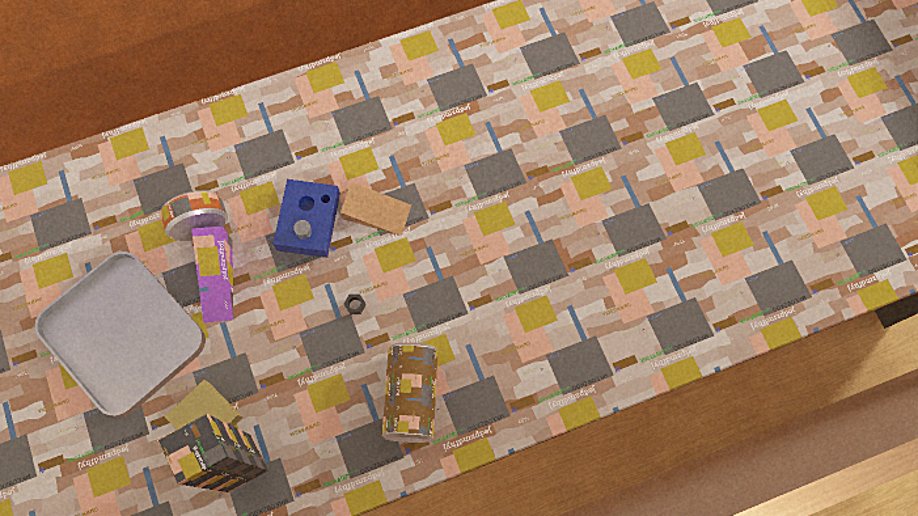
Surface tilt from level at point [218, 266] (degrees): 25 deg
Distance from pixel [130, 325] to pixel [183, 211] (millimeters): 180 millimetres
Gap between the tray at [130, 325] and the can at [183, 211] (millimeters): 54 millimetres
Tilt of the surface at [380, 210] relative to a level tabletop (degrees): 16 deg
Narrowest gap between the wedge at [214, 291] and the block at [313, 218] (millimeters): 62 millimetres
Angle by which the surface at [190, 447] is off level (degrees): 0 deg
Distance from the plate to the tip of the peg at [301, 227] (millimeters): 15 millimetres
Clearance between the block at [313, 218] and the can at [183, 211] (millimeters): 68 millimetres
